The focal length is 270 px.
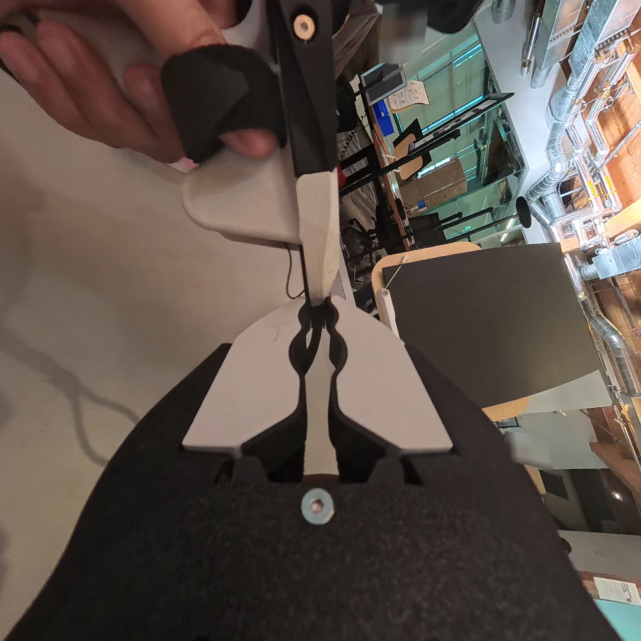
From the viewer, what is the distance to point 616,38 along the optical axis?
2793 mm

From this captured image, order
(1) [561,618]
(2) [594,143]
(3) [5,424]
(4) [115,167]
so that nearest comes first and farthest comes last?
(1) [561,618] → (3) [5,424] → (4) [115,167] → (2) [594,143]

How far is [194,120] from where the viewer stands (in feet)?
0.292

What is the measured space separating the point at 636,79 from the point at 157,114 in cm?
509.4

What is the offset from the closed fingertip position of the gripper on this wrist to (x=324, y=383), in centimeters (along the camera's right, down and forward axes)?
(0.7, 12.4, 34.2)

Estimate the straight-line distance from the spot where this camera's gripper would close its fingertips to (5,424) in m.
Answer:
0.197

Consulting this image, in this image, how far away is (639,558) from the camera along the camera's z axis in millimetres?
4753

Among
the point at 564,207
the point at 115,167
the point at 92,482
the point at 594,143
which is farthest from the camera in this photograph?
the point at 564,207

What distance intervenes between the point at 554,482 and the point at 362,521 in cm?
476.1

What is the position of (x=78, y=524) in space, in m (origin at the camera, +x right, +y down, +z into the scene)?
(-0.045, 0.038, 0.050)

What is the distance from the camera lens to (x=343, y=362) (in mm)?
87

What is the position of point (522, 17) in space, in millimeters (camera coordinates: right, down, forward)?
(3178, -4776, 4234)

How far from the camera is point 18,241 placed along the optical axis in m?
0.183

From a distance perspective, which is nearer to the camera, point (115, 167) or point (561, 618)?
point (561, 618)

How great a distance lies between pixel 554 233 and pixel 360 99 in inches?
142.76

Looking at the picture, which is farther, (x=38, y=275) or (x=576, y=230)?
(x=576, y=230)

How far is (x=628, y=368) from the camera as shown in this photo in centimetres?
390.1

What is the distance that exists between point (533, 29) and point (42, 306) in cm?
608.8

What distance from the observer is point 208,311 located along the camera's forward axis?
0.306m

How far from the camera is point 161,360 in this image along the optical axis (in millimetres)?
245

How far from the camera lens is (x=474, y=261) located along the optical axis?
0.527 meters

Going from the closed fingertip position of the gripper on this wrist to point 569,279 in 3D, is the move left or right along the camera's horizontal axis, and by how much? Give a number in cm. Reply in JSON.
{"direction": "right", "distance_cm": 54.2}

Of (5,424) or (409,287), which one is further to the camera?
(409,287)

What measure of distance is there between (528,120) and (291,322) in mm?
6159

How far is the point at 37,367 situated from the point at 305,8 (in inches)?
9.34

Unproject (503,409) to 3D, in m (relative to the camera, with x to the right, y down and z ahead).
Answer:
(0.329, 0.160, 0.483)

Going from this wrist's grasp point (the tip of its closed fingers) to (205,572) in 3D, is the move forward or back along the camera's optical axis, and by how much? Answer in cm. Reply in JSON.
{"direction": "back", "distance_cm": 10.2}
